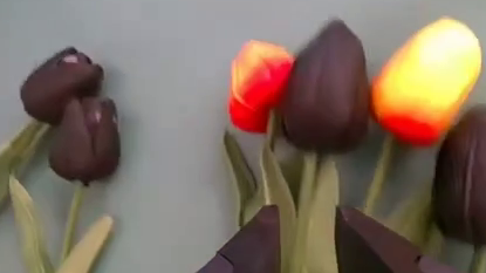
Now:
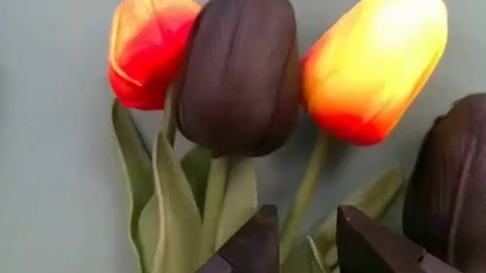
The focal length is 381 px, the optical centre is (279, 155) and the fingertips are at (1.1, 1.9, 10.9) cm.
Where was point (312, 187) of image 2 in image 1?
[382, 182]
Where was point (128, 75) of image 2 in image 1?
[245, 101]
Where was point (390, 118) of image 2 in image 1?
[438, 122]
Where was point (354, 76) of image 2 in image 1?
[409, 92]
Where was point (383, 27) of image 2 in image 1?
[429, 55]
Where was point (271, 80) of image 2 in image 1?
[348, 95]
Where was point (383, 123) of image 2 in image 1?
[433, 125]
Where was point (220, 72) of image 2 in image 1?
[312, 92]
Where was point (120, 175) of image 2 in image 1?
[227, 187]
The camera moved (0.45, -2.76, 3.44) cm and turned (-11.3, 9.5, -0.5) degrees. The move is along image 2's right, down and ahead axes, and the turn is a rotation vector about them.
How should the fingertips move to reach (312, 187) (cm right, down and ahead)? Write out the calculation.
Match in image 1: (382, 182)
Lens distortion: small
With the camera's turn undone = (382, 182) rotated by (11.3, -9.5, 0.5) degrees = (317, 107)
Parallax in y = 107 - 187 = -80 px
Pixels from centre = 107 - 155 = -48 px
Depth = (focal length · move down - pixels from centre · move ahead) / parallax = (381 · (-2.76) - (-48) · 3.44) / (-80) = (-1051.56 - (-165.12)) / (-80) = -886.44 / (-80) = 11.1 cm
Right of the camera = (x - centre x) · depth / focal length = (312 - 279) · 11.1 / 381 = 1.0 cm
Down from the camera = (y - centre y) · depth / focal length = (187 - 155) · 11.1 / 381 = 0.9 cm
Offset = (right, down, depth) - fingertips = (1.0, 0.9, 11.1) - (1.1, 1.9, 10.9) = (-0.1, -1.0, 0.2) cm
Is that point where the fingertips would close? yes
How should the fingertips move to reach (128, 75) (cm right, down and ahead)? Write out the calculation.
Match in image 1: (245, 101)
Lens distortion: small
With the camera's turn undone = (245, 101) rotated by (11.3, -9.5, 0.5) degrees = (177, 17)
Parallax in y = 17 - 75 = -58 px
Pixels from centre = 17 - 155 = -138 px
Depth = (focal length · move down - pixels from centre · move ahead) / parallax = (381 · (-2.76) - (-138) · 3.44) / (-58) = (-1051.56 - (-474.72)) / (-58) = -576.84 / (-58) = 9.9 cm
Right of the camera = (x - centre x) · depth / focal length = (128 - 279) · 9.9 / 381 = -3.9 cm
Down from the camera = (y - centre y) · depth / focal length = (75 - 155) · 9.9 / 381 = -2.1 cm
Offset = (right, down, depth) - fingertips = (-3.9, -2.1, 9.9) - (1.1, 1.9, 10.9) = (-5.0, -4.0, -1.0) cm
Is that point where the fingertips would close? no
